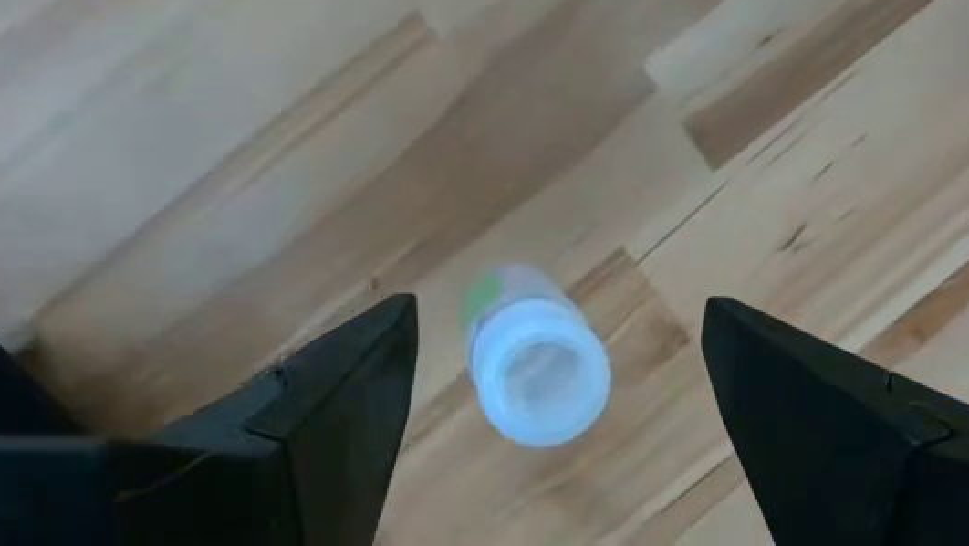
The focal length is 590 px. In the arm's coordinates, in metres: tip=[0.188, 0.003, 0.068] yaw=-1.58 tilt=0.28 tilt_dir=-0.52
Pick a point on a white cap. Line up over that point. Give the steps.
White cap: pixel (541, 369)
Spot straight below the gripper: (514, 252)
Error right in the picture ≈ -0.001 m
Error up in the picture ≈ -0.020 m
Picture right, in the arm's axes = (cos(yaw), sin(yaw)) = (cos(-1.58), sin(-1.58)) = (-0.009, -1.000)
Picture up, in the arm's axes = (-sin(yaw), cos(yaw)) = (1.000, -0.009)
Move = error right × picture right + error up × picture up = -0.001 × (-0.009, -1.000) + (-0.020) × (1.000, -0.009) = (-0.020, 0.001) m
Target = tip + move = (0.188, 0.003) + (-0.020, 0.001) = (0.168, 0.004) m
Length of the move = √((-0.020)² + 0.001²) = 0.02002 m
Lined up before the move (within 0.02 m)? 0.02002 ≥ 0.02, so no
